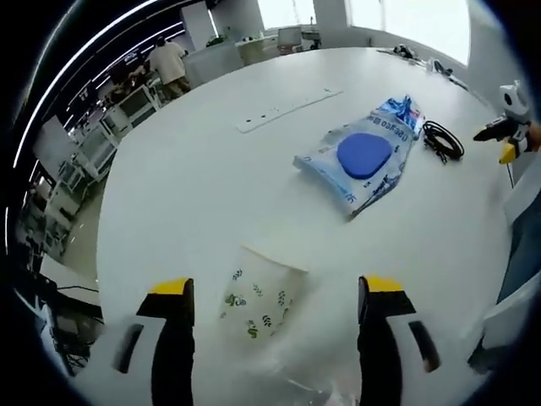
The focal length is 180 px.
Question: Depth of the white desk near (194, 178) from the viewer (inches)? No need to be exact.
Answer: About 11 inches.

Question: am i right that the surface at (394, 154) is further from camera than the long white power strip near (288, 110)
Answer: No.

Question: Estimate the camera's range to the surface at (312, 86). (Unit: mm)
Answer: About 418 millimetres.

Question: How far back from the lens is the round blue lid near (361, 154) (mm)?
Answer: About 236 millimetres.

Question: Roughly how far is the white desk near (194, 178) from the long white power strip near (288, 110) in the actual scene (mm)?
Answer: About 241 millimetres.

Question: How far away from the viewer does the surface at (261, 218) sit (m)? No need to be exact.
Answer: About 0.22 metres.

